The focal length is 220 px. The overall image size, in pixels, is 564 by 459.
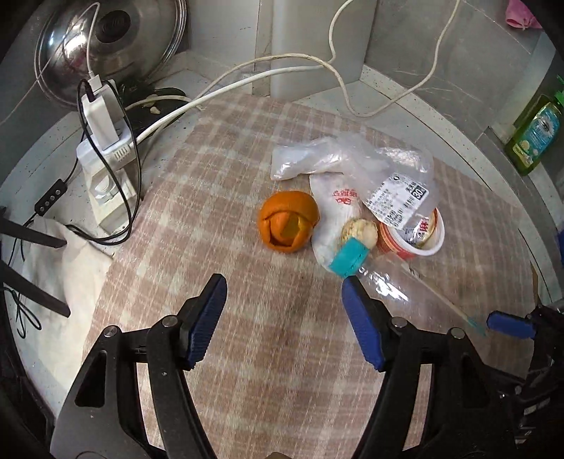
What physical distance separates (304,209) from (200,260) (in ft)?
0.32

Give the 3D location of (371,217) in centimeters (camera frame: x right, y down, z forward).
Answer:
(9.0, -0.6, 21.0)

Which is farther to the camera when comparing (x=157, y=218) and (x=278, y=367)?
(x=157, y=218)

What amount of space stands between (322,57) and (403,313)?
0.38 m

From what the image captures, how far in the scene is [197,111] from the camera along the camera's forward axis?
0.28 metres

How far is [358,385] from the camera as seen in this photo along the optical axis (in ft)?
0.46

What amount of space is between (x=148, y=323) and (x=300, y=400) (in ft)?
0.46

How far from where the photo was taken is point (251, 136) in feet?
0.83

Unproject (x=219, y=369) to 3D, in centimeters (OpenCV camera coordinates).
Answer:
(-5.0, 11.4, 13.7)

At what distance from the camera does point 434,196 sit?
161mm

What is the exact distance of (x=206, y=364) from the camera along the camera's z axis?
0.14 m

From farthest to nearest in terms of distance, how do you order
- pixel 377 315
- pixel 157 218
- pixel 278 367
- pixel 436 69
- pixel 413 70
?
1. pixel 413 70
2. pixel 436 69
3. pixel 157 218
4. pixel 278 367
5. pixel 377 315

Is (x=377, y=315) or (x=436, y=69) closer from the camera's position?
(x=377, y=315)

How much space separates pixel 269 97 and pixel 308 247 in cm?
24.2

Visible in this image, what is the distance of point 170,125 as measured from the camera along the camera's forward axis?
26.4cm

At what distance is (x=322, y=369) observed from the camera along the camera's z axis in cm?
14.7

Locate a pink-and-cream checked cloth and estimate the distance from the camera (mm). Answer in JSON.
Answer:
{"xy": [247, 353], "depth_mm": 147}

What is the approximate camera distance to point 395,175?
0.580 ft
